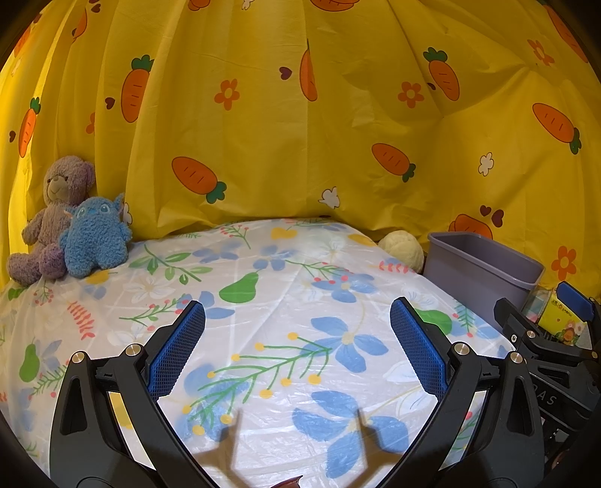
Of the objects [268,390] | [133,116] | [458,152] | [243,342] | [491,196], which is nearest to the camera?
[268,390]

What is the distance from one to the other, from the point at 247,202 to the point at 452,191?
61.0cm

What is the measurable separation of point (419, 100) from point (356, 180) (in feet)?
1.08

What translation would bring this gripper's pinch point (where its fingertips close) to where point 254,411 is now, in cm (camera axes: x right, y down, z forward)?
(-3.9, 12.3, 3.3)

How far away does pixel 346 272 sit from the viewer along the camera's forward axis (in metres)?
0.39

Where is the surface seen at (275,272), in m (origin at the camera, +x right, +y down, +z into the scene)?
(-0.039, 0.059, 0.401)

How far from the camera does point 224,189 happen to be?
57.0cm

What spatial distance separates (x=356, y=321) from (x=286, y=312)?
97 millimetres

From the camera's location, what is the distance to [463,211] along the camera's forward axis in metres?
0.54

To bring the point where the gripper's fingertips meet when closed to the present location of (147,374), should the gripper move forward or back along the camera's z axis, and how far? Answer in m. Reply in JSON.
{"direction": "back", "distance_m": 0.077}

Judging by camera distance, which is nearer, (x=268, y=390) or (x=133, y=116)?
(x=268, y=390)

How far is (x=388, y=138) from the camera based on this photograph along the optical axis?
59.1 cm

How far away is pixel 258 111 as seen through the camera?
0.45m

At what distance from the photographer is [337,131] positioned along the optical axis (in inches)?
21.79

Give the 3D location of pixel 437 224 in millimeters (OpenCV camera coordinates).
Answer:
(458, -48, 652)

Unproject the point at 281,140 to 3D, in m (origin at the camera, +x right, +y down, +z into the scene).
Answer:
(-0.036, -0.220, 0.474)

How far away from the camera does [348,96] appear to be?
21.45 inches

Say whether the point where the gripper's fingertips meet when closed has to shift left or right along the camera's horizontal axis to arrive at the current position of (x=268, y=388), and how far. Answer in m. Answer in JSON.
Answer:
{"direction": "left", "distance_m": 0.029}

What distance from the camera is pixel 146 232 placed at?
46.5 centimetres

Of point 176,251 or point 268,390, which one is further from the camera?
point 176,251

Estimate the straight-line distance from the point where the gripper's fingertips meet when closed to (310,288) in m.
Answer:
0.23

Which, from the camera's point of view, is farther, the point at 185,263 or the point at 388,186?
the point at 388,186

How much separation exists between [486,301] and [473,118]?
54.1 centimetres

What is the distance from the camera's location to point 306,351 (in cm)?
23.9

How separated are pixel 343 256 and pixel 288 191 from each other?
213mm

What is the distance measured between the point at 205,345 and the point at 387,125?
0.68m

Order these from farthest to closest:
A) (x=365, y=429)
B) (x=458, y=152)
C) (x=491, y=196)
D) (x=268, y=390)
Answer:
(x=458, y=152) > (x=491, y=196) > (x=268, y=390) > (x=365, y=429)
